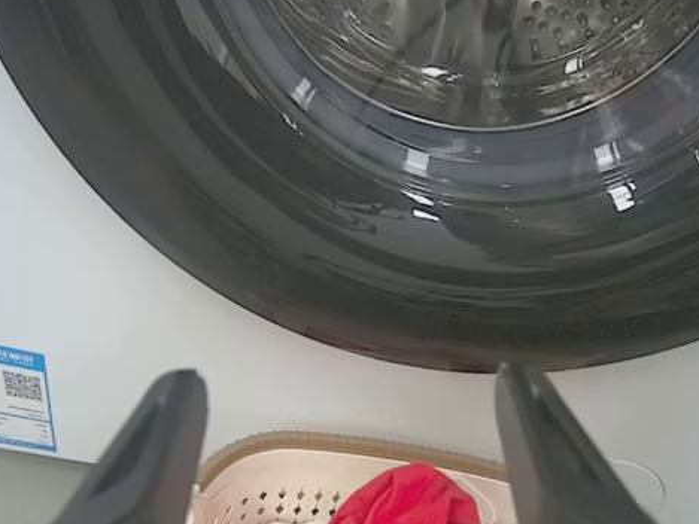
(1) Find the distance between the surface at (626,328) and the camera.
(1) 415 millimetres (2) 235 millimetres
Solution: (1) 415 millimetres
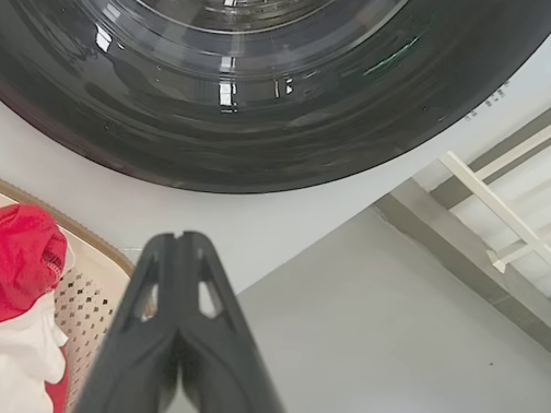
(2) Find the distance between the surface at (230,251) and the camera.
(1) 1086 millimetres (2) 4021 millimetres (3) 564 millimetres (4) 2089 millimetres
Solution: (3) 564 millimetres
